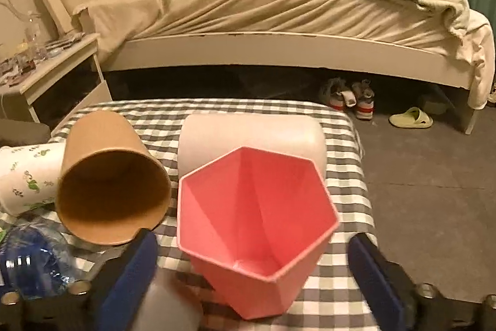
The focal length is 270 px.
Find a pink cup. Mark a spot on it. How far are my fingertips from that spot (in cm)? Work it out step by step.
Where the fingertips would meet: pixel (255, 234), depth ≈ 12.9 cm
Pink cup: pixel (257, 213), depth ≈ 15.6 cm
Forward = object depth - fingertip depth = 15.6 - 12.9 = 2.7 cm
Right of the fingertips ≈ 0.1 cm
Down from the fingertips ≈ -0.5 cm
Total distance = √(forward² + right² + down²) = √(2.7² + 0.1² + (-0.5)²) = 2.7 cm
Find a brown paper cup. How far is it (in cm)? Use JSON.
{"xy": [113, 188], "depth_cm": 23.1}
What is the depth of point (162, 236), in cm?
20.0
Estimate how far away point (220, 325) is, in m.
0.150
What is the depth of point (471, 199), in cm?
80.6
